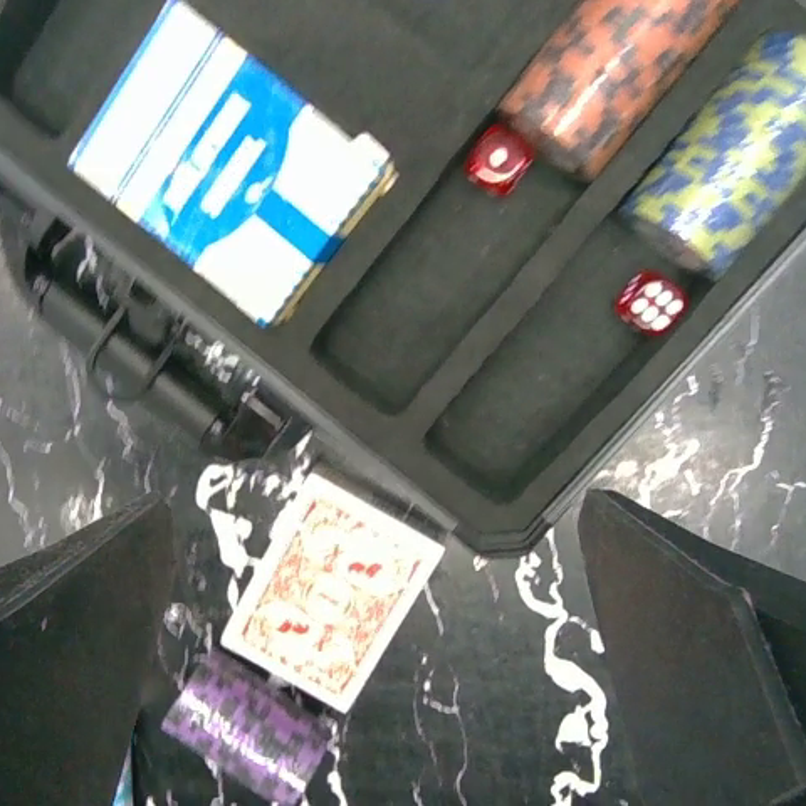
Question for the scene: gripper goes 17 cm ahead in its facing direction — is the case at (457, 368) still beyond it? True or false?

False.

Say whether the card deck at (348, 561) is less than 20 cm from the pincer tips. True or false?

True.

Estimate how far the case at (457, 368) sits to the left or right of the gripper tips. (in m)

It comes to 0.027 m to the right.

